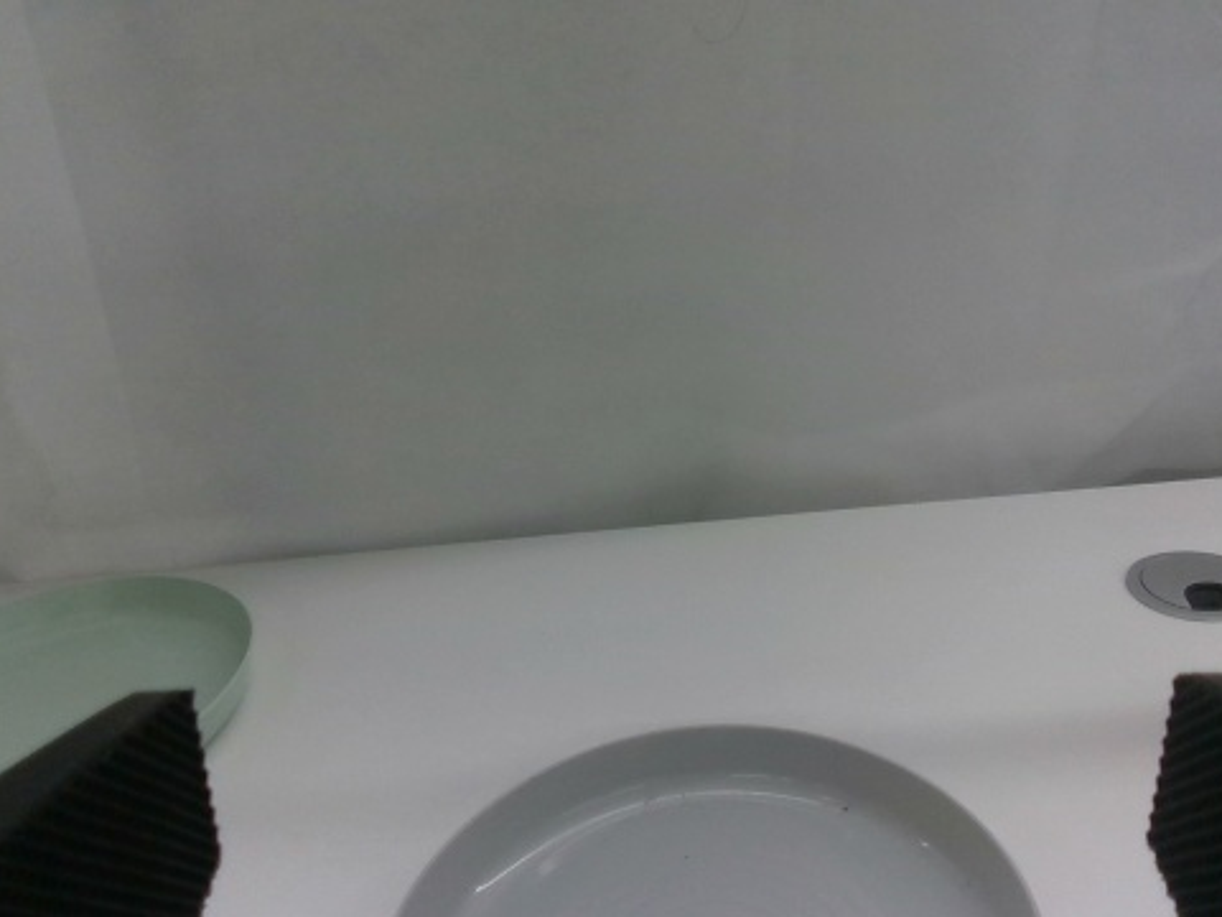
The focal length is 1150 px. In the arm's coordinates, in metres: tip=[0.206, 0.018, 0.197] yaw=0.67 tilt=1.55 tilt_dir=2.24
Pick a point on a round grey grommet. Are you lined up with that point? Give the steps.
Round grey grommet: at (1190, 584)
Going straight down, the gripper lands: below the picture
Error right in the picture ≈ 0.214 m
Error up in the picture ≈ 0.351 m
Picture right, in the arm's axes = (cos(yaw), sin(yaw)) = (cos(0.67), sin(0.67)) = (0.784, 0.621)
Picture up, in the arm's axes = (-sin(yaw), cos(yaw)) = (-0.621, 0.784)
Move = error right × picture right + error up × picture up = 0.214 × (0.784, 0.621) + 0.351 × (-0.621, 0.784) = (-0.050, 0.408) m
Target = tip + move = (0.206, 0.018) + (-0.050, 0.408) = (0.156, 0.426) m
Length of the move = √((-0.050)² + 0.408²) = 0.411 m
Lined up (within 0.02 m)? 0.411 ≥ 0.02, so no
